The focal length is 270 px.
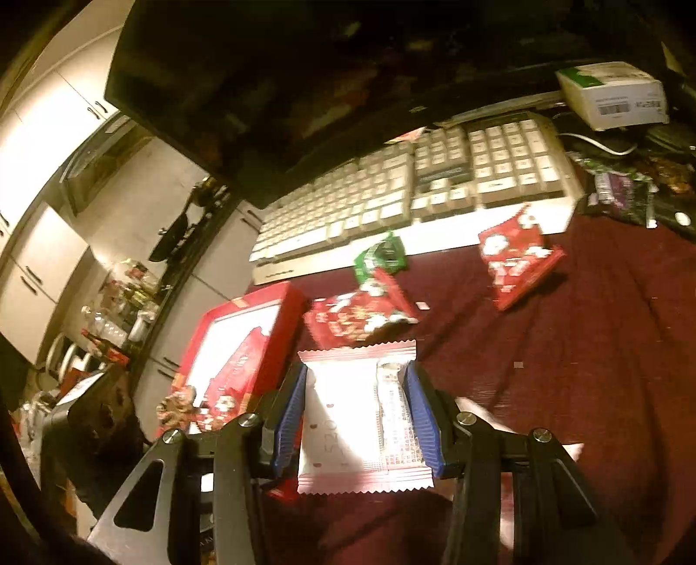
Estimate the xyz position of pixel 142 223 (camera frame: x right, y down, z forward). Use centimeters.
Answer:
(-123.1, -44.9, 113.9)

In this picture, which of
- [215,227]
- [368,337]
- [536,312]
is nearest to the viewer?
[536,312]

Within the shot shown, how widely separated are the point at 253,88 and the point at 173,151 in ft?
5.312

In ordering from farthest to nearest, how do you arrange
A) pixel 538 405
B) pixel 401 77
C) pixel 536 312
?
pixel 401 77
pixel 536 312
pixel 538 405

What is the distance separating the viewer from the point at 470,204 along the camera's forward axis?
19.9 cm

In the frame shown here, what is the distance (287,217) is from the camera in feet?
1.256

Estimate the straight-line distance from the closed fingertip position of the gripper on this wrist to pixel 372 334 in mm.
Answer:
61

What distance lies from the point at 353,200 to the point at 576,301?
24.6 cm

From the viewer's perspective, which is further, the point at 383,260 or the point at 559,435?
the point at 383,260

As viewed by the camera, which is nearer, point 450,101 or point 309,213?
point 450,101

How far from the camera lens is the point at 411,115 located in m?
0.255

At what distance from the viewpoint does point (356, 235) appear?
0.280m

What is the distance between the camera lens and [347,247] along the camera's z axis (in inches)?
11.53

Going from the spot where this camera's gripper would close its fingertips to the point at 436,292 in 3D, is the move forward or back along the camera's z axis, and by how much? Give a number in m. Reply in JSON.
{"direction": "forward", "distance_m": 0.065}

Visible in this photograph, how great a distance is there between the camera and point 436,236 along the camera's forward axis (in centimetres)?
22.1

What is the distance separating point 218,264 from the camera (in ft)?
3.418

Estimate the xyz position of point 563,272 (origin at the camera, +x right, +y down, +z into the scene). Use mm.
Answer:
(134, -18, 134)

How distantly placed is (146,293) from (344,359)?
1.306 meters

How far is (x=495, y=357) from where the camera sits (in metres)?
0.139

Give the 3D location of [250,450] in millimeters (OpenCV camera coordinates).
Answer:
(-30, 43, 65)

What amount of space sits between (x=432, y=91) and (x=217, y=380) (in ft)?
1.315

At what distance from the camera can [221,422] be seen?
0.214 metres

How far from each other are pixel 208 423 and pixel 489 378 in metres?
0.258

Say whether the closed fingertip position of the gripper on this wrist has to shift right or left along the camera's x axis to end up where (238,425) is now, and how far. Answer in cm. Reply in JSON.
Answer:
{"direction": "left", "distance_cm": 3.8}

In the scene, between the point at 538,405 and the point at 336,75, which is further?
the point at 336,75

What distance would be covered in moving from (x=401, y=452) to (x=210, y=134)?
1.517ft

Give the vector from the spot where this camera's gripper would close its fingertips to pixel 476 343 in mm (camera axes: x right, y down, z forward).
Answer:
(73, -10, 23)
